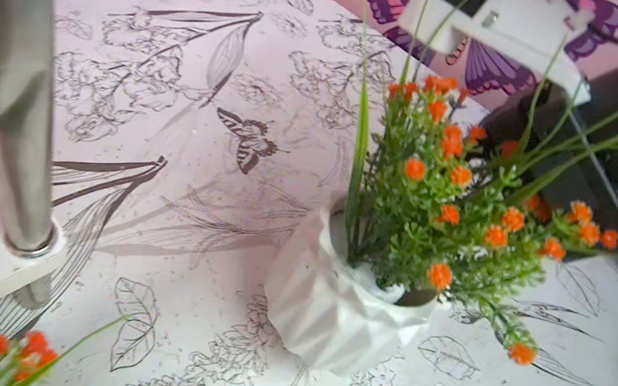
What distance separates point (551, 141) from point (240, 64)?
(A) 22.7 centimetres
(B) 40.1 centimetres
(B) 40.1 centimetres
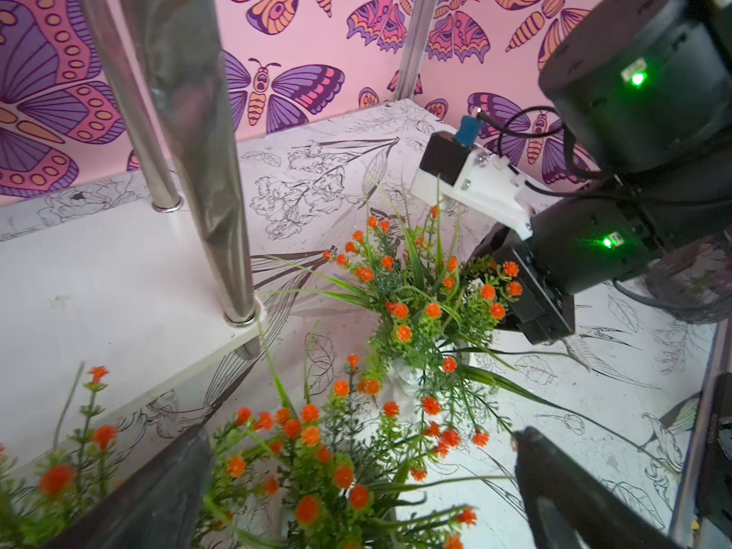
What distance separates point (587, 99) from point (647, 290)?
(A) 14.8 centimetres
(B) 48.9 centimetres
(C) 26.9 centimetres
(B) 48.9 centimetres
